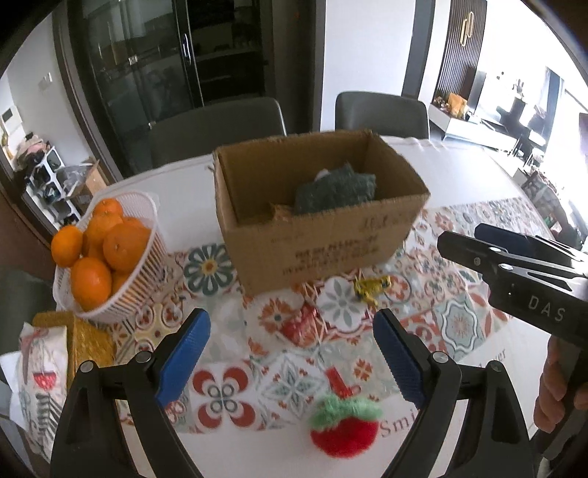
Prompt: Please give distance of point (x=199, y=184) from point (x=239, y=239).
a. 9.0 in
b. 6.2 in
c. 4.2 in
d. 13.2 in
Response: d. 13.2 in

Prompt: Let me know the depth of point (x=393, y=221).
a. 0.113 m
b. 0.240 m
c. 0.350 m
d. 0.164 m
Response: b. 0.240 m

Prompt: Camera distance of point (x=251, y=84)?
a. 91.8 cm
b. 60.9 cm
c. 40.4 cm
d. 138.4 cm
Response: d. 138.4 cm

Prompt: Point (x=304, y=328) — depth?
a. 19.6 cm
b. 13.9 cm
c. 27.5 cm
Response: c. 27.5 cm

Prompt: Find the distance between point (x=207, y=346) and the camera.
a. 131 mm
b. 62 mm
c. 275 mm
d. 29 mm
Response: c. 275 mm

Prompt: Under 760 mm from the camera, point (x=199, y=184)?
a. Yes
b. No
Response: a. Yes

